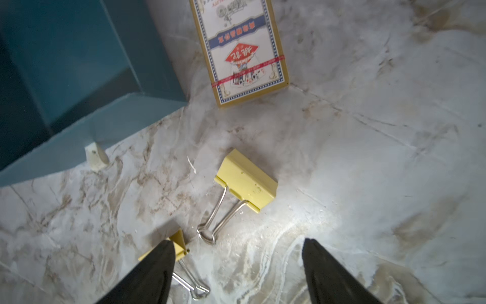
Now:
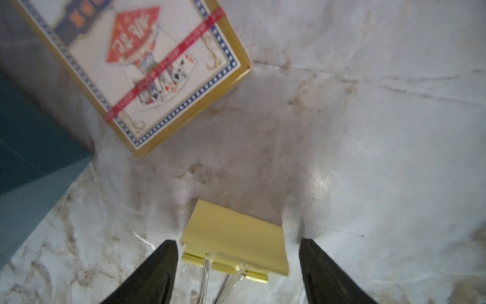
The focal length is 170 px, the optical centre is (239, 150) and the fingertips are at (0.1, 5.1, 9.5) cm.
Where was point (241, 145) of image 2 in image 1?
[269, 124]
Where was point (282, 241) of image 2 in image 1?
[275, 191]
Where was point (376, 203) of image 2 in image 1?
[337, 187]
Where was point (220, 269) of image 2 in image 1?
[233, 194]
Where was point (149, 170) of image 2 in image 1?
[213, 122]
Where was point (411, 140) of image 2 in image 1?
[364, 154]
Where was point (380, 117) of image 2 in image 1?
[349, 134]
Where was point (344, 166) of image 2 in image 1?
[323, 156]
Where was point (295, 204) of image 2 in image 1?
[289, 171]
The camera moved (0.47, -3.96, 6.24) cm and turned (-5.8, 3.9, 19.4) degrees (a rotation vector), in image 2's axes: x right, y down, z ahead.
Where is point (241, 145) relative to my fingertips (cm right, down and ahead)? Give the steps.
Same point in image 1: (269, 124)
Lens distortion: small
With the camera's turn undone = (269, 124) rotated by (5.8, -3.9, -19.4) degrees = (245, 100)
Disparity in y = 100 - 145 = -45 px
Pixels from centre = 100 - 150 = -50 px
Depth = (focal length * move down - pixels from centre * move ahead) / disparity = (170 * (-3.96) - (-50) * 6.24) / (-45) = (-673.2 - (-312)) / (-45) = -361.2 / (-45) = 8.0 cm
Right of the camera = (x - centre x) * depth / focal length = (241 - 239) * 8.0 / 170 = 0.1 cm
Down from the camera = (y - centre y) * depth / focal length = (145 - 150) * 8.0 / 170 = -0.2 cm
From the fingertips = (right, down, depth) - fingertips = (0.1, -0.2, 8.0) - (0.1, 5.1, 9.5) = (0.0, -5.3, -1.5) cm
If I closed now, would that point be between the fingertips? no
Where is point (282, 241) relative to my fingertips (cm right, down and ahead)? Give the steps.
Same point in image 1: (275, 191)
Lens distortion: small
With the camera's turn undone = (275, 191) rotated by (5.8, -3.9, -19.4) degrees = (271, 161)
Disparity in y = 161 - 241 = -80 px
Pixels from centre = 161 - 150 = 11 px
Depth = (focal length * move down - pixels from centre * move ahead) / disparity = (170 * (-3.96) - 11 * 6.24) / (-80) = (-673.2 - 68.64) / (-80) = -741.84 / (-80) = 9.3 cm
Right of the camera ~ 2.3 cm
Down from the camera ~ 4.6 cm
From the fingertips = (right, down, depth) - fingertips = (2.3, 4.6, 9.3) - (0.1, 5.1, 9.5) = (2.2, -0.5, -0.2) cm
If I closed now, would that point be between the fingertips? maybe
